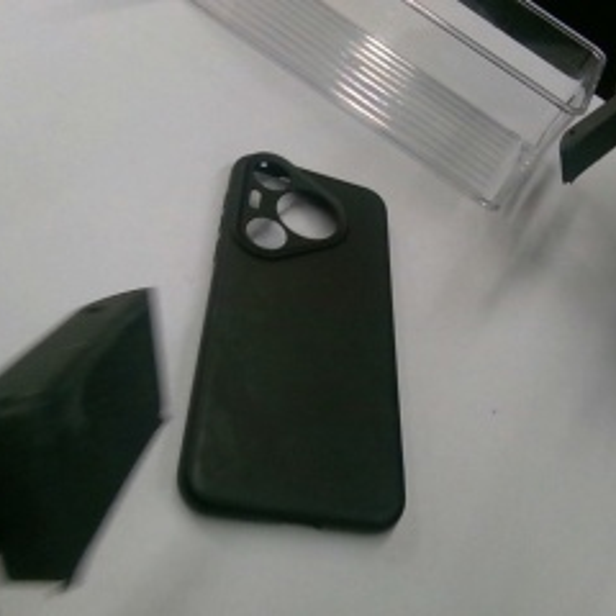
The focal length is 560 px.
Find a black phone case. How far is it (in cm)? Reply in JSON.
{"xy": [293, 458], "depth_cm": 18.6}
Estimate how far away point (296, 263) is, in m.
0.23
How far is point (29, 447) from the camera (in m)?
0.06
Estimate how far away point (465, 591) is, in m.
0.19
